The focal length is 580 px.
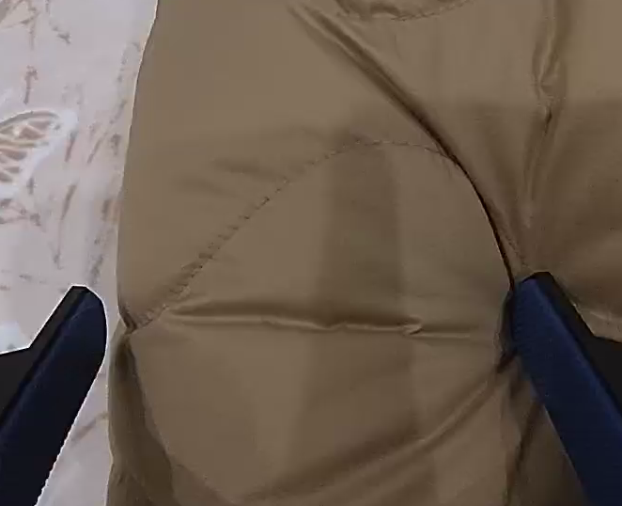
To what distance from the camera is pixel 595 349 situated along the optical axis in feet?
0.285

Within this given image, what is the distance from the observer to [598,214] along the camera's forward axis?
104 millimetres

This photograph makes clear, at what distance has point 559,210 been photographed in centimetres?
10.8

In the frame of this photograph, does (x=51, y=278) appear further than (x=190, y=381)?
Yes

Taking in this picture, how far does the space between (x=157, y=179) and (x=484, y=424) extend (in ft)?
0.257

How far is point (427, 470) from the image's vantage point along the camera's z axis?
10.1 centimetres

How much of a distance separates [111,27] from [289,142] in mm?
196

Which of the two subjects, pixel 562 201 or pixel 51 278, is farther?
pixel 51 278

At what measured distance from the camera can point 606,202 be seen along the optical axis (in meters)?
0.103

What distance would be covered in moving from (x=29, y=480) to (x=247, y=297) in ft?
0.160

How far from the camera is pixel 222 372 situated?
0.329ft

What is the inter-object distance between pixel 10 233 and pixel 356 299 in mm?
175

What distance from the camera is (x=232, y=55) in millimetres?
111

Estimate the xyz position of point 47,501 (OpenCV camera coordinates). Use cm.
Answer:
(-8.9, 9.0, 17.6)

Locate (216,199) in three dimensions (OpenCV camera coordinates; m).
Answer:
(-0.017, -0.009, 0.106)

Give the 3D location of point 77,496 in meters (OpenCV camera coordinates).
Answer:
(-0.077, 0.086, 0.176)

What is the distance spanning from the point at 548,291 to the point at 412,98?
0.044 metres

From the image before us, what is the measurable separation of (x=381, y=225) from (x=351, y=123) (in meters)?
0.019

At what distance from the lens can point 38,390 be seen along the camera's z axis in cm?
8.5

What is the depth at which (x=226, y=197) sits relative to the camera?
10.5cm

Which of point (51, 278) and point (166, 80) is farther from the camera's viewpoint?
point (51, 278)
